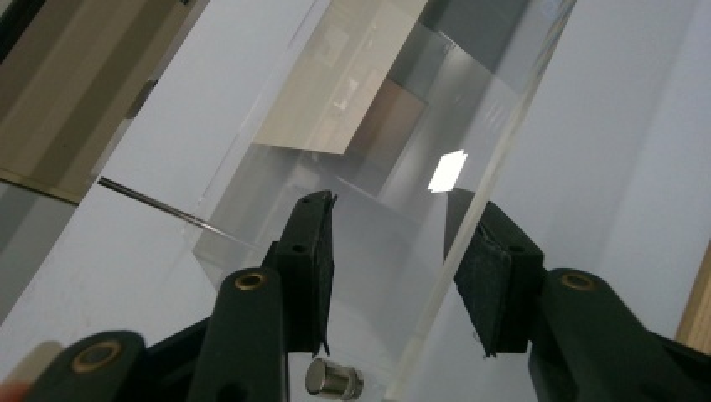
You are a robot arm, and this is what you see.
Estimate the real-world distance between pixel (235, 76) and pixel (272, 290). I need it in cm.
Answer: 31.2
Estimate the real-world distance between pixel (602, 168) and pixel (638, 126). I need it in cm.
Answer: 2.2
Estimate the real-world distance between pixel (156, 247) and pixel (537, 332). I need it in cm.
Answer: 29.5
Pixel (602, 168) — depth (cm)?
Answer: 14.6
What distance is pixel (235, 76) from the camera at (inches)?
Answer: 13.1
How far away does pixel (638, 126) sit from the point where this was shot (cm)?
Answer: 14.6
